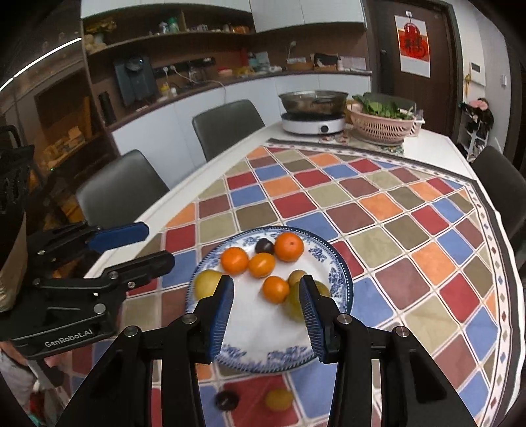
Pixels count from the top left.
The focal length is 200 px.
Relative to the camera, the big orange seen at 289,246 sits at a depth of 267 millimeters.
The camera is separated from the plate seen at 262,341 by 204 millimeters.
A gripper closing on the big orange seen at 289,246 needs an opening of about 40 millimeters.
